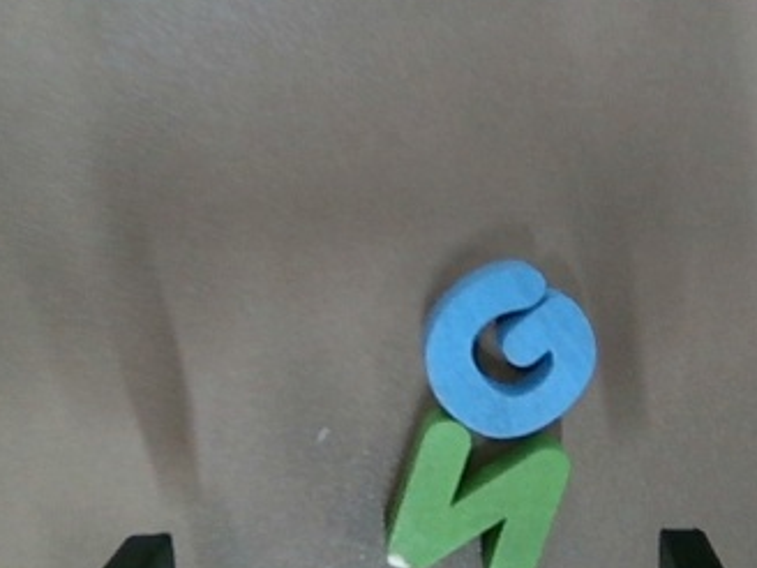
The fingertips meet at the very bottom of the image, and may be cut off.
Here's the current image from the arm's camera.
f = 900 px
How far are the fingers' ends from the green letter at (x=508, y=499)?

Roughly 2 centimetres.

